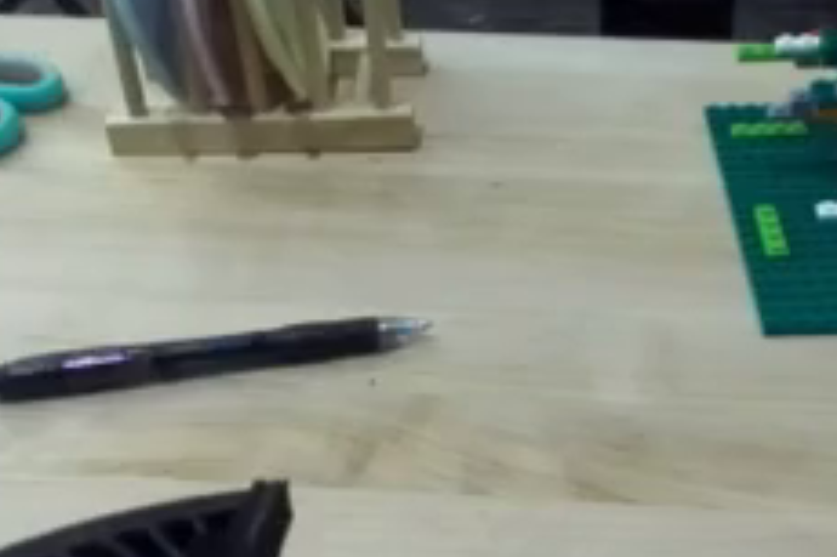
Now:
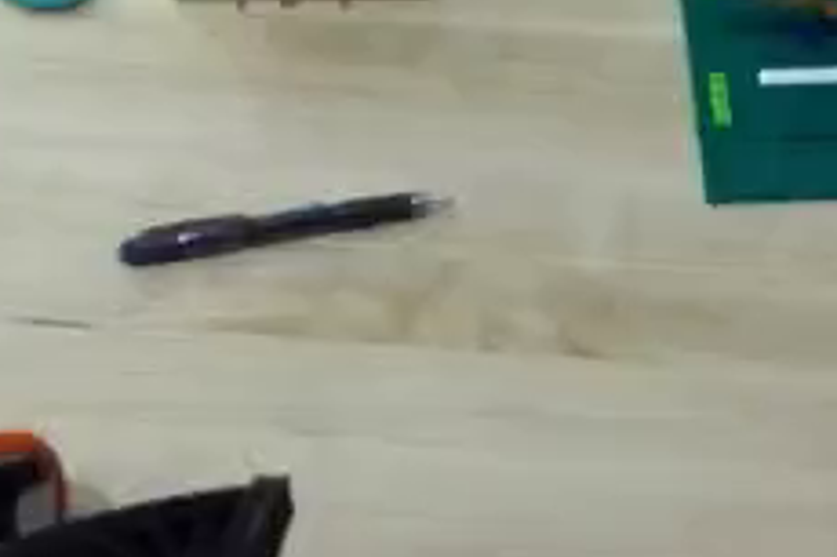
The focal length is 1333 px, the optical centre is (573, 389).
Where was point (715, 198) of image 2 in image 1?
[772, 329]
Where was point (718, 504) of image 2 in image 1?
out of view
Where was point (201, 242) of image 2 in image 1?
[90, 370]
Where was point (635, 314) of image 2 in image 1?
[675, 453]
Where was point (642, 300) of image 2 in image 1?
[684, 438]
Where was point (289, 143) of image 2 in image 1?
[229, 280]
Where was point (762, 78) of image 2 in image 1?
[820, 211]
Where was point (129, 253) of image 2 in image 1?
out of view
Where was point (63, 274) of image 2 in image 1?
out of view
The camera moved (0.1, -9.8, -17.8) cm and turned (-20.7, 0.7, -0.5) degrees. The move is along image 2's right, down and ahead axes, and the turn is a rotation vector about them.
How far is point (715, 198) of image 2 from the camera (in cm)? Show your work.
Match in image 1: (772, 329)
Lens distortion: small
With the camera's turn undone = (772, 329) rotated by (20.7, -0.7, 0.5) degrees = (775, -182)
Shift in y = -182 - 198 = -380 px
Pixels from centre = -182 - 389 = -571 px
Depth = (focal length * move down - pixels from centre * move ahead) / shift = (1333 * (-9.8) - (-571) * (-17.8)) / (-380) = (-13063.4 - 10163.8) / (-380) = -23227.2 / (-380) = 61.1 cm
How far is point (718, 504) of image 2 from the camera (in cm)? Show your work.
Match in image 1: out of view, so can't triangulate
Estimated depth ≈ 53.7 cm
